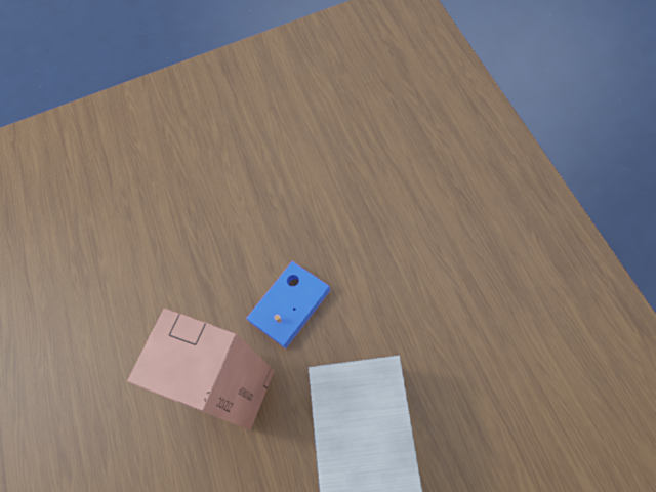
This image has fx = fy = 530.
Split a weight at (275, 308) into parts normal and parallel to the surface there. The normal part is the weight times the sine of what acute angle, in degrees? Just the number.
90
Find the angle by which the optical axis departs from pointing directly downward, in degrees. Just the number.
25
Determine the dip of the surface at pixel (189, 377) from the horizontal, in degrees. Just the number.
0
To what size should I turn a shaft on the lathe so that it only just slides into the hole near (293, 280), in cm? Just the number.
1.7
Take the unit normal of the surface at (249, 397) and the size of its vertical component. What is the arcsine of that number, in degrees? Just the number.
0
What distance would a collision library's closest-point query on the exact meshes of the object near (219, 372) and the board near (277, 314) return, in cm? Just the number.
3.1
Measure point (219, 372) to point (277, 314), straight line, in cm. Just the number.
19.5
